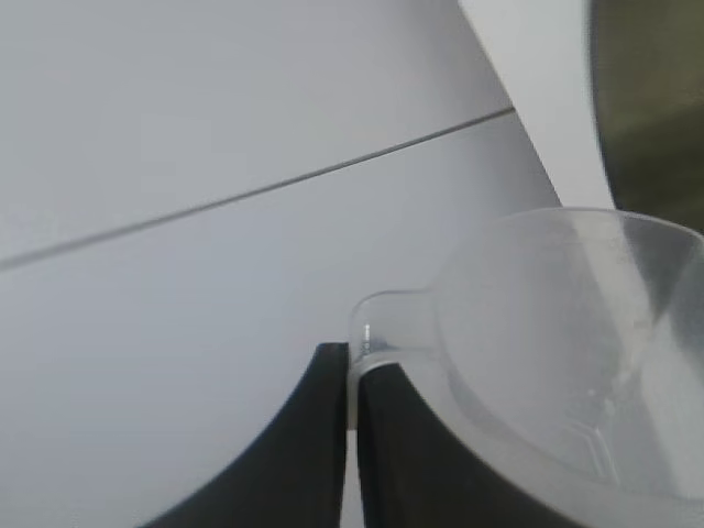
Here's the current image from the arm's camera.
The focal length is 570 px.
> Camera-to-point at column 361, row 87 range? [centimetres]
around 56.3 cm
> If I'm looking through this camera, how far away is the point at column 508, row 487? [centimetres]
around 6.9 cm
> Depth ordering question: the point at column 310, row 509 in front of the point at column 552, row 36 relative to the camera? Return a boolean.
true
